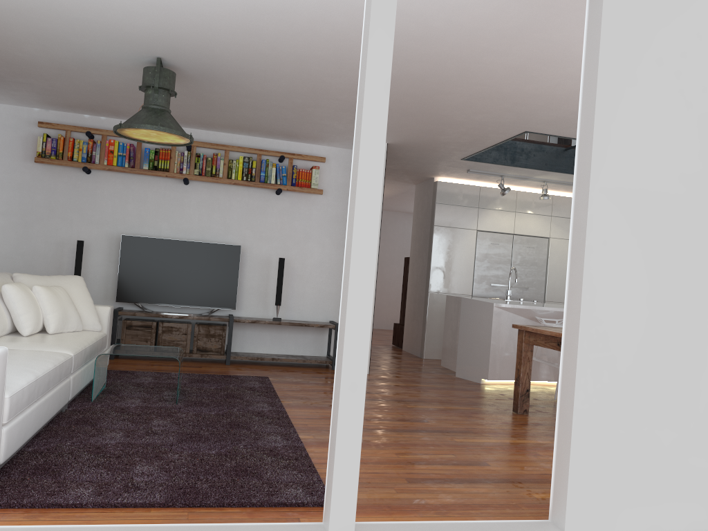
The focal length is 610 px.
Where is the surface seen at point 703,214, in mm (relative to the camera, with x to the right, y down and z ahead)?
(1324, -192, 2322)

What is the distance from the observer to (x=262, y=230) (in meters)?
6.89

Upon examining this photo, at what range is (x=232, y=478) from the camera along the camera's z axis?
290 cm

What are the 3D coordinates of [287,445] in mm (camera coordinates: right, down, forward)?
(-384, 1036, 3528)

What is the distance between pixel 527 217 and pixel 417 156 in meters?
2.34

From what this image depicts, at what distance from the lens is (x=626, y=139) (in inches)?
88.5

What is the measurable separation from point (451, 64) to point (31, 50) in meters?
3.09

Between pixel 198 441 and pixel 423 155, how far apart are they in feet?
15.3

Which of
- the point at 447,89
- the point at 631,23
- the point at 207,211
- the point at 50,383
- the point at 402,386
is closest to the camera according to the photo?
the point at 631,23

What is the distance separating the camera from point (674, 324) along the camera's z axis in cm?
229

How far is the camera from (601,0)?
2240 millimetres

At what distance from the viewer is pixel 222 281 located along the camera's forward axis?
6601 mm

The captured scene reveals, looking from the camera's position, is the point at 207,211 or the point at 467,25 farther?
the point at 207,211

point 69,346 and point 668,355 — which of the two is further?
point 69,346

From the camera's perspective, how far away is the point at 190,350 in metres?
6.61

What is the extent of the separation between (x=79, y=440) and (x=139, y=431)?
35 cm

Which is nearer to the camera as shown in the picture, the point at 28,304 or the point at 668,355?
the point at 668,355

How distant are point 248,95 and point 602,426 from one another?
408 centimetres

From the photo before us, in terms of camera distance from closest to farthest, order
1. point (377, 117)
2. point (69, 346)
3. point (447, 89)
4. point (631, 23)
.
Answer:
point (377, 117) → point (631, 23) → point (69, 346) → point (447, 89)

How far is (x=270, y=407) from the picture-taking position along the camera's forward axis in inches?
176

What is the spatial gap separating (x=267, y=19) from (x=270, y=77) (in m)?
1.09

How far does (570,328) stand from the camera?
2.25m

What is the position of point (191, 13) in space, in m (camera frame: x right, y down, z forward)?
(-0.97, -1.50, 3.66)
